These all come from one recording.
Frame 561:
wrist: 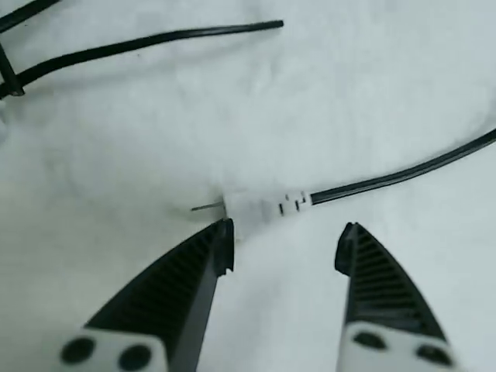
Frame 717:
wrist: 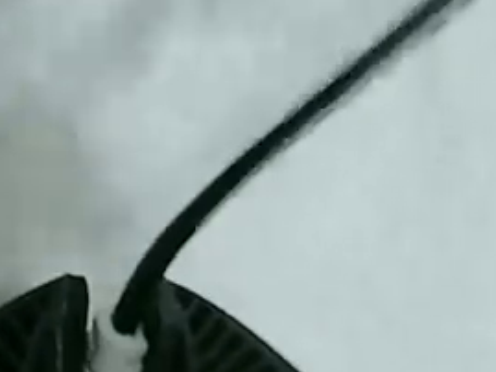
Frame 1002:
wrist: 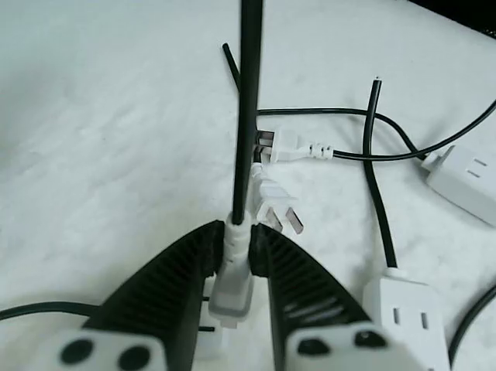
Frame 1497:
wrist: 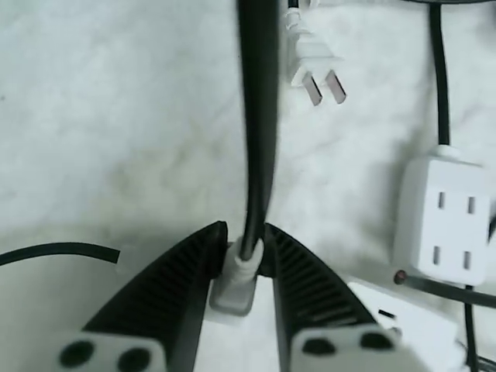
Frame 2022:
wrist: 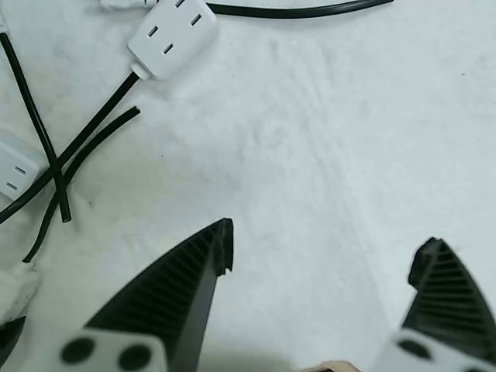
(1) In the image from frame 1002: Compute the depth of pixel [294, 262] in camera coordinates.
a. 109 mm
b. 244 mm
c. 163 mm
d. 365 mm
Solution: a
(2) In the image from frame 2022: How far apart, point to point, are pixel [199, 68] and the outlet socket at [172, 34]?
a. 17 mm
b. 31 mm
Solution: b
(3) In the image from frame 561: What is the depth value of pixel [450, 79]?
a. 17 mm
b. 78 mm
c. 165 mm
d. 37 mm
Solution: c
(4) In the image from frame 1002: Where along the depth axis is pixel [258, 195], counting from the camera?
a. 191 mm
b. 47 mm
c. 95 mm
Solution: a
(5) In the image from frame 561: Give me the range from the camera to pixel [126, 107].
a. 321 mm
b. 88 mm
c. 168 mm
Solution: c
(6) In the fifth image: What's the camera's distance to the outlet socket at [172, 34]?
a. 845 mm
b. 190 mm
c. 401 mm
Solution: b
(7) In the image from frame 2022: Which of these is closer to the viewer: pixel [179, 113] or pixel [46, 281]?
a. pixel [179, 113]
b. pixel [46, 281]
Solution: a
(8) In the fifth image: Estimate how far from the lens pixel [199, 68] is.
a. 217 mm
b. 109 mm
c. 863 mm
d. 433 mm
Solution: a
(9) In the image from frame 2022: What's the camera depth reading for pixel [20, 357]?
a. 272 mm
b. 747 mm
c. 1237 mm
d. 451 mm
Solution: a
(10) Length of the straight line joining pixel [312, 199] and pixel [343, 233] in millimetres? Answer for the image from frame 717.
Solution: 8 mm
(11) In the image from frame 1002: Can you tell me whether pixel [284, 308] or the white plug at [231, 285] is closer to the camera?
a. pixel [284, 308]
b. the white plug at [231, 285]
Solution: a
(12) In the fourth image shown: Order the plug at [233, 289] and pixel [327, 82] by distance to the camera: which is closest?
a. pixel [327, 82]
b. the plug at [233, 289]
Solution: b
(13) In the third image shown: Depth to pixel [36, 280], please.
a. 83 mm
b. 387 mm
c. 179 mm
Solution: c
